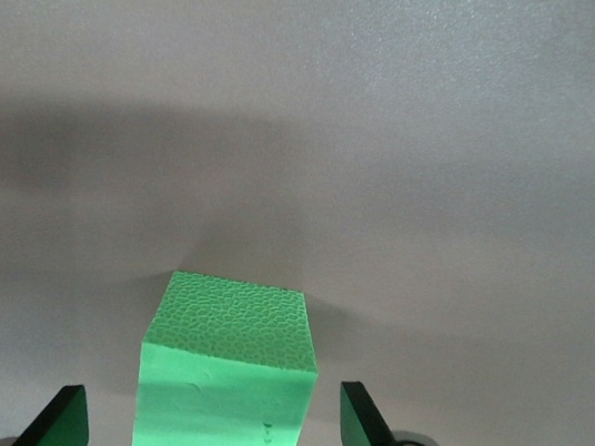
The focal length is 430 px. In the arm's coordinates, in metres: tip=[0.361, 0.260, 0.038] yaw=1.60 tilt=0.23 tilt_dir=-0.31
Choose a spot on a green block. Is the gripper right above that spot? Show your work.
Green block: pixel (227, 394)
Going straight down, the gripper lands at: (214, 390)
Error right in the image ≈ 0.007 m
Error up in the image ≈ 0.011 m
Image right, in the arm's axes = (cos(yaw), sin(yaw)) = (cos(1.60), sin(1.60)) = (-0.029, 1.000)
Image up, in the arm's axes = (-sin(yaw), cos(yaw)) = (-1.000, -0.029)
Move = error right * image right + error up * image up = 0.007 * (-0.029, 1.000) + 0.011 * (-1.000, -0.029) = (-0.011, 0.007) m
New position = tip + move = (0.361, 0.260) + (-0.011, 0.007) = (0.350, 0.267) m
Length of the move = sqrt((-0.011)^2 + 0.007^2) = 0.013 m
Lined up (within 0.02 m)? 0.013 < 0.02, so yes
